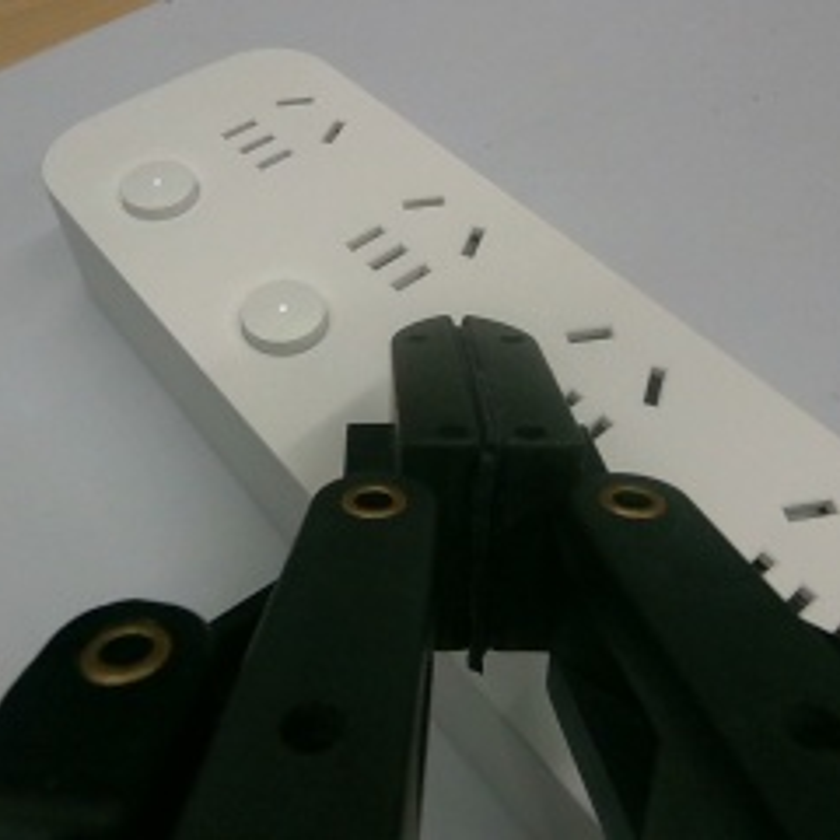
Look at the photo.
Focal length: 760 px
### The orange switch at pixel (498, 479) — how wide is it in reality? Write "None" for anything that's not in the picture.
None

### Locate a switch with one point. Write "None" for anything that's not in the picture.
(285, 316)

